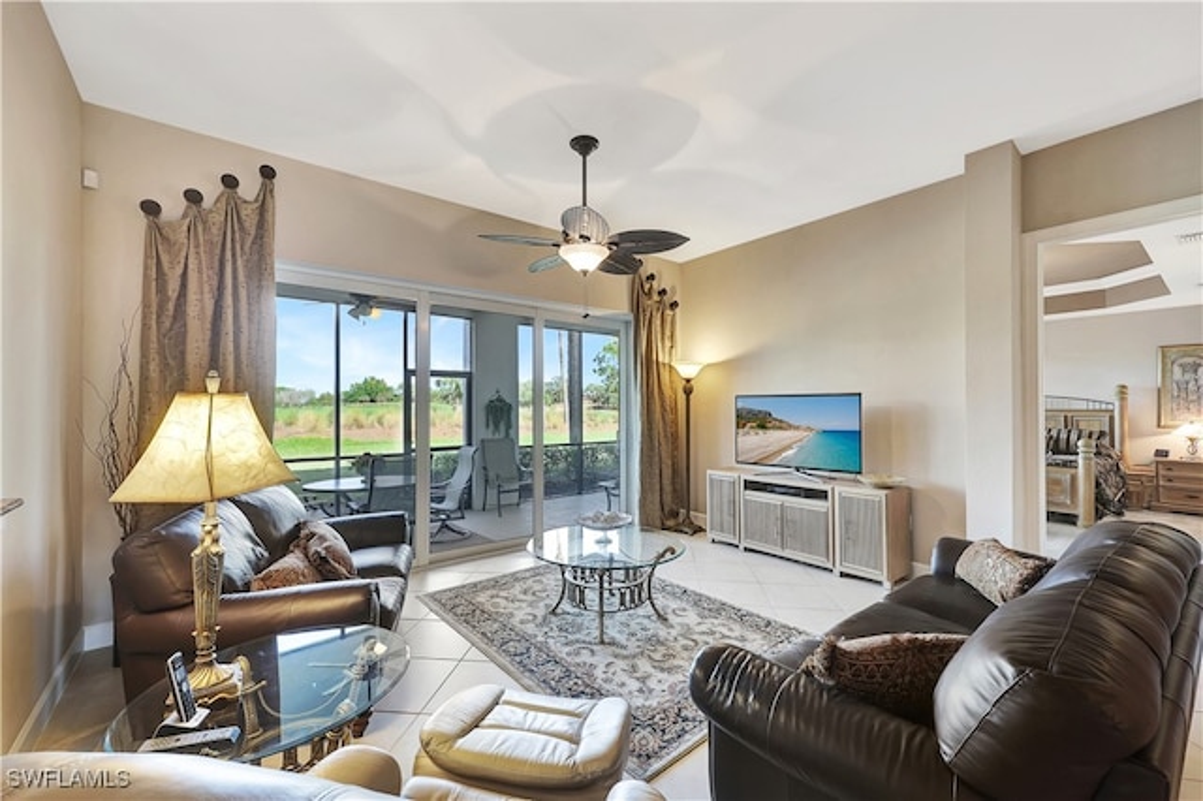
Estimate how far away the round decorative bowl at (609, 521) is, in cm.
339.3
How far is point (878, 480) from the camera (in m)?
3.796
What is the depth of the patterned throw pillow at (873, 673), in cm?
118.6
